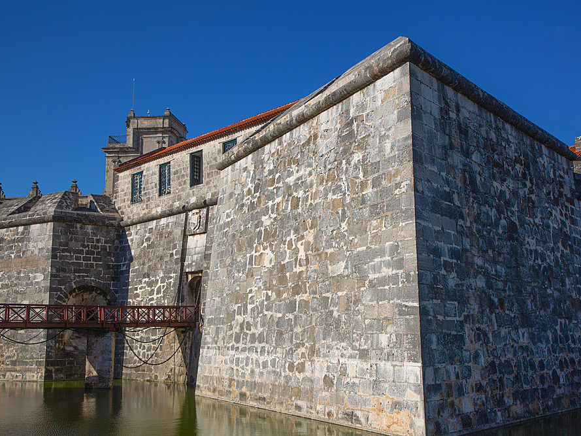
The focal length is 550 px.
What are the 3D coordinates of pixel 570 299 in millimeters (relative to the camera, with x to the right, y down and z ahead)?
(5727, 1673, 11450)

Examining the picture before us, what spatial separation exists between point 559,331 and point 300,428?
552 cm

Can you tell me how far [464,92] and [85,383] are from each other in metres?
12.2

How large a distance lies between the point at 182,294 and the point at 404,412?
10.7m

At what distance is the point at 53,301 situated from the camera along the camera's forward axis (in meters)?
17.9

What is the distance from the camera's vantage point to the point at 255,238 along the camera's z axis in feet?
39.6

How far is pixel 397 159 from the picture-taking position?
8.55m

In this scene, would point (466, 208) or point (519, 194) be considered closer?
point (466, 208)

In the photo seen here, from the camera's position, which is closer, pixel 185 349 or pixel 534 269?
pixel 534 269

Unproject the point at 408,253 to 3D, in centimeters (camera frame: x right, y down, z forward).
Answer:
(170, 52, 803)

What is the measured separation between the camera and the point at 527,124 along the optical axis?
1132 cm

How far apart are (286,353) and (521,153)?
242 inches

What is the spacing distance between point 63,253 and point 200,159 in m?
5.69

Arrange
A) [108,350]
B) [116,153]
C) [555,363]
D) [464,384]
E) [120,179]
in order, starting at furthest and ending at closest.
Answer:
[116,153], [120,179], [108,350], [555,363], [464,384]

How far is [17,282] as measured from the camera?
18650mm

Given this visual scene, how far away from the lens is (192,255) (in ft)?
56.6

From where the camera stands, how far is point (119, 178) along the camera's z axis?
21094 millimetres

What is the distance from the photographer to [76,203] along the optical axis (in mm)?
20581

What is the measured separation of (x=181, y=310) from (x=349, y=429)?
9.24 meters

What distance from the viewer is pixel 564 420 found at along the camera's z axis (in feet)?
30.3

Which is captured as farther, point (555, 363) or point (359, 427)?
point (555, 363)

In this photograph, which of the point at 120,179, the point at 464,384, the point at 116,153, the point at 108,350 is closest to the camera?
the point at 464,384

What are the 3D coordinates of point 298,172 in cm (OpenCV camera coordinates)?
(15, -90, 1095)
